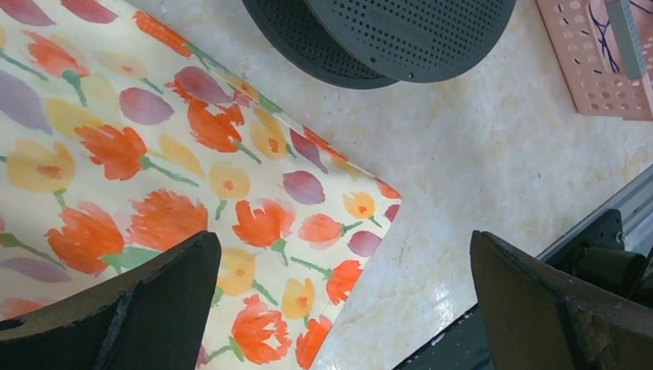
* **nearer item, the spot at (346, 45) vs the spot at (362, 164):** The spot at (346, 45)
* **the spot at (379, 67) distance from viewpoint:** 25 cm
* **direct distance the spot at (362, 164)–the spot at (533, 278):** 24 cm
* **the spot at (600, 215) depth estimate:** 53 cm
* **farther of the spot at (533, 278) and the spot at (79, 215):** The spot at (79, 215)
